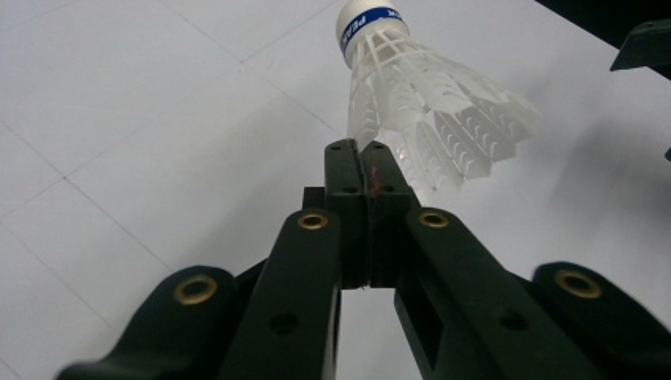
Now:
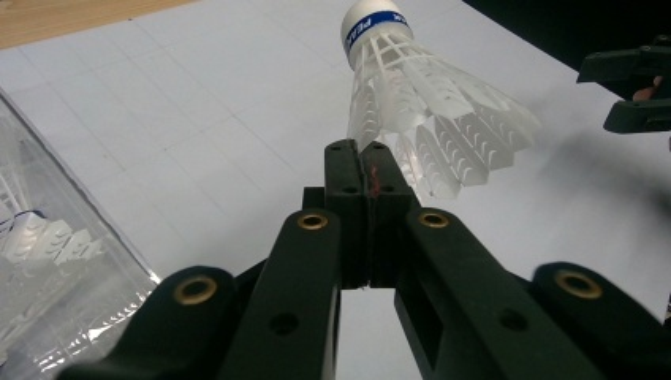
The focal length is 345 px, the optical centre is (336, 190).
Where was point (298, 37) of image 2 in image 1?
[187, 16]
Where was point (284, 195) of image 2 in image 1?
hidden
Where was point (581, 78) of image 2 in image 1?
[621, 62]
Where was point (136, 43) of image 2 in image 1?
out of view
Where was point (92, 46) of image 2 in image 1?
out of view
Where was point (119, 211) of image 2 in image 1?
out of view
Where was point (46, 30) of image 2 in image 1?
out of view
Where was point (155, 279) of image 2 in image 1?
out of view
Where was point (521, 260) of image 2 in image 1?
hidden
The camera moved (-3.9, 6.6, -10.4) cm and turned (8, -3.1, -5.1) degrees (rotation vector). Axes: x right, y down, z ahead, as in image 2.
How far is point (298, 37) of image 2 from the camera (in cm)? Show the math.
Same point in image 1: (187, 16)
Lens distortion: small
Corrected for the turn = (187, 16) rotated by (-8, 3.1, 5.1) degrees = (229, 65)
Parallax in x = 229 - 298 = -69 px
Pixels from centre = 229 - 336 = -107 px
Depth = (focal length · move right - pixels from centre · move ahead) / parallax = (345 · (-3.9) - (-107) · (-10.4)) / (-69) = (-1345.5 - 1112.8) / (-69) = -2458.3 / (-69) = 35.6 cm
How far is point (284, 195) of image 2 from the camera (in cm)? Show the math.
Same point in image 1: hidden, so can't triangulate
Estimated depth ≈ 24.5 cm
